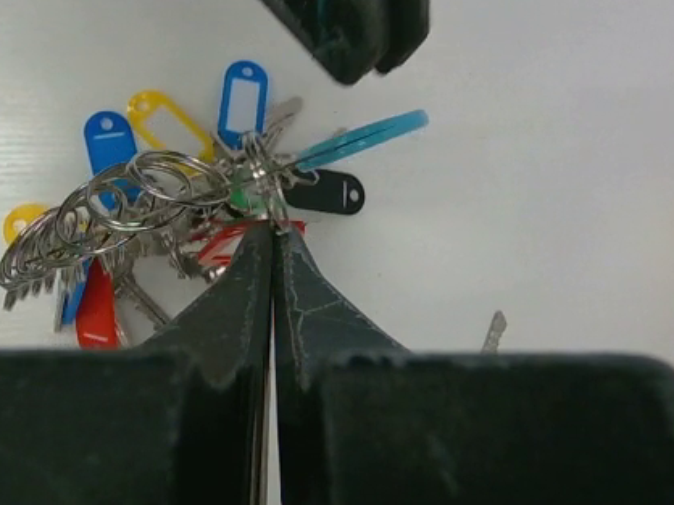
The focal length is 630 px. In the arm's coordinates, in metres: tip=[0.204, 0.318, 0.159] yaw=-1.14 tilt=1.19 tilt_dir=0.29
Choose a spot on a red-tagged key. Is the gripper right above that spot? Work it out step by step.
Red-tagged key: pixel (97, 320)
Where the gripper would land: (166, 288)
Gap right in the picture ≈ -0.029 m
Gap up in the picture ≈ -0.014 m
Picture right, in the arm's axes = (cos(yaw), sin(yaw)) = (cos(-1.14), sin(-1.14)) = (0.418, -0.909)
Picture up, in the arm's axes = (-sin(yaw), cos(yaw)) = (0.909, 0.418)
Move = gap right * picture right + gap up * picture up = -0.029 * (0.418, -0.909) + (-0.014) * (0.909, 0.418) = (-0.025, 0.021) m
Target = tip + move = (0.204, 0.318) + (-0.025, 0.021) = (0.179, 0.339) m
Length of the move = sqrt((-0.025)^2 + 0.021^2) = 0.033 m
Lined up (within 0.02 m)? 0.033 >= 0.02, so no
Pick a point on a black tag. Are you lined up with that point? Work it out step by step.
Black tag: pixel (337, 194)
Where the gripper would land: (166, 288)
Gap right in the picture ≈ 0.083 m
Gap up in the picture ≈ 0.048 m
Picture right, in the arm's axes = (cos(yaw), sin(yaw)) = (cos(-1.14), sin(-1.14)) = (0.418, -0.909)
Picture up, in the arm's axes = (-sin(yaw), cos(yaw)) = (0.909, 0.418)
Move = gap right * picture right + gap up * picture up = 0.083 * (0.418, -0.909) + 0.048 * (0.909, 0.418) = (0.078, -0.055) m
Target = tip + move = (0.204, 0.318) + (0.078, -0.055) = (0.282, 0.263) m
Length of the move = sqrt(0.078^2 + (-0.055)^2) = 0.095 m
Lined up (within 0.02 m)? 0.095 >= 0.02, so no
